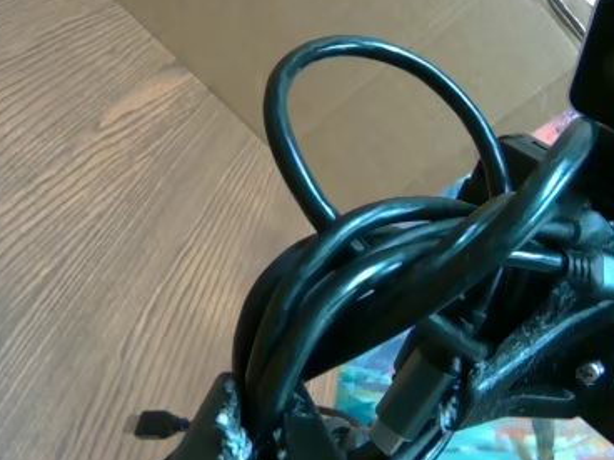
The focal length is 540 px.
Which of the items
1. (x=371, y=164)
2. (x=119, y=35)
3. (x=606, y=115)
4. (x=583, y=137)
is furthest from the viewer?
(x=371, y=164)

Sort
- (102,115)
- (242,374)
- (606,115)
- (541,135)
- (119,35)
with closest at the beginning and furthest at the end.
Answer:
(242,374) → (606,115) → (102,115) → (119,35) → (541,135)

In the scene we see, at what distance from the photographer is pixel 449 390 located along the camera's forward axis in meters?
0.134

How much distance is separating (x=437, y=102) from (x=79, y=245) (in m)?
0.547

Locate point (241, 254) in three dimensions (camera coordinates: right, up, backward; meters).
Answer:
(-0.085, -0.030, -0.689)

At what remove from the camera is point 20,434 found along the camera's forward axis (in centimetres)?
38.9

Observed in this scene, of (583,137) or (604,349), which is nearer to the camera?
(583,137)

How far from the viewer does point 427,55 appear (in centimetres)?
77.0

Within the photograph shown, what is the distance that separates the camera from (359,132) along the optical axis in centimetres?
85.2

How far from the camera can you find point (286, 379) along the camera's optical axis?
0.279ft

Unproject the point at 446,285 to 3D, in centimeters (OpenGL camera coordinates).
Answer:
(2.4, -1.0, -9.7)

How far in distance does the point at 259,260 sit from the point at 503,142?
53.6cm

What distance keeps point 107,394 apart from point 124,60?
46.5 centimetres

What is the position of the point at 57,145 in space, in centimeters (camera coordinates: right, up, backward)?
(-26.5, 9.0, -55.6)

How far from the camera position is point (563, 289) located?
0.464 feet

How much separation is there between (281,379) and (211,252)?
0.574 meters

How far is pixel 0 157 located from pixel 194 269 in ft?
0.758

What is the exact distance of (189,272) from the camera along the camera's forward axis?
60.5 cm

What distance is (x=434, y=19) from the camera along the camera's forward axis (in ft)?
2.428

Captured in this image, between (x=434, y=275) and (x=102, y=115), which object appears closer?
(x=434, y=275)

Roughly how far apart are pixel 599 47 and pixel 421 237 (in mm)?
98

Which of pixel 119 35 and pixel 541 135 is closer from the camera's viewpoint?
pixel 119 35

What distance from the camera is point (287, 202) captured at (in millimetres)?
840
